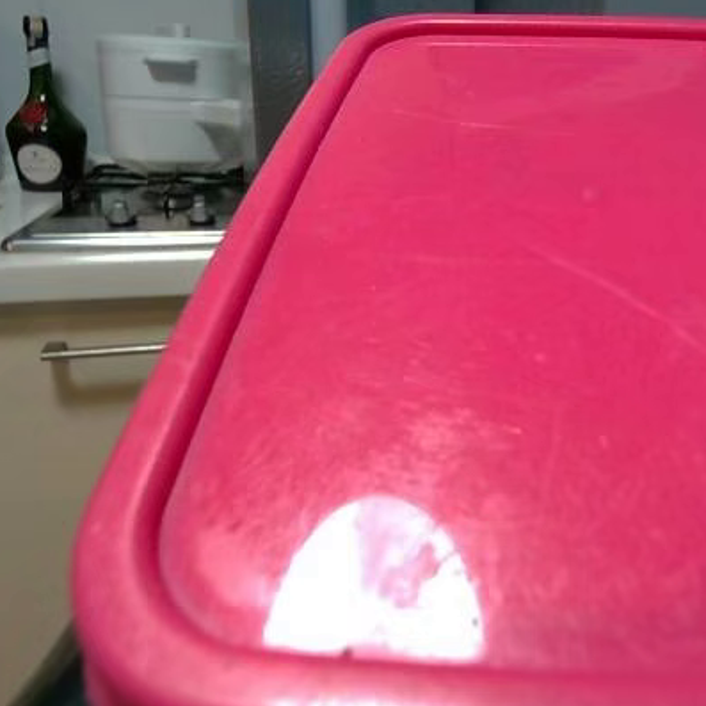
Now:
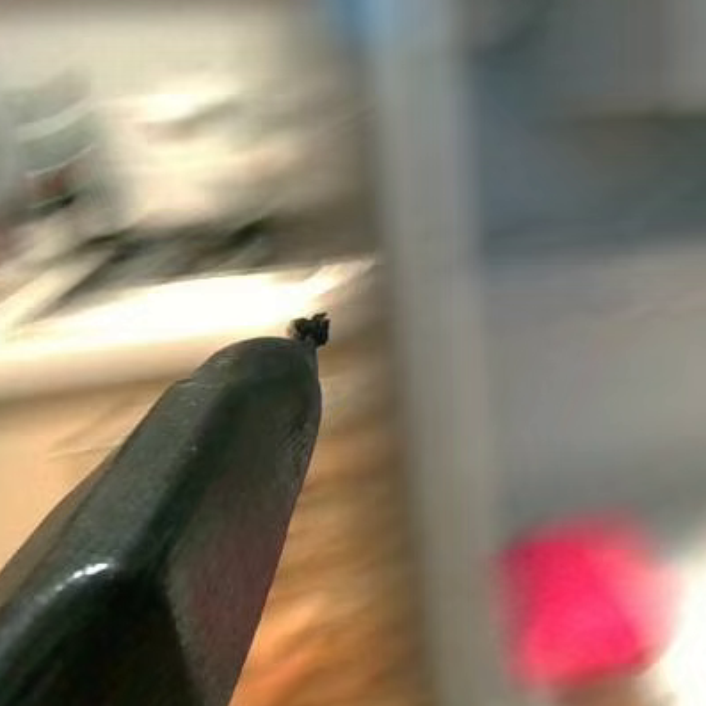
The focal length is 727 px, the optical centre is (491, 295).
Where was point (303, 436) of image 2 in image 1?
on the gripper
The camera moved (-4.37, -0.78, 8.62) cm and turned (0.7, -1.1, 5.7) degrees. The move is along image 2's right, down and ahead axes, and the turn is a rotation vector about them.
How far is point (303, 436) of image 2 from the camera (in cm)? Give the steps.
Same point in image 1: it moves with the camera, so can't triangulate
Depth by eye ≈ 9.3 cm
